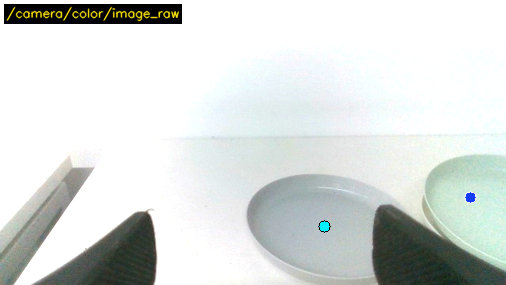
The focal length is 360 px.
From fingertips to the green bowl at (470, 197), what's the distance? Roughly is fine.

17 inches in a straight line.

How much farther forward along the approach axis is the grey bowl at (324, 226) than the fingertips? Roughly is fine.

Around 9 inches to go.

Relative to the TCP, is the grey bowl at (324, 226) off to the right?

Yes

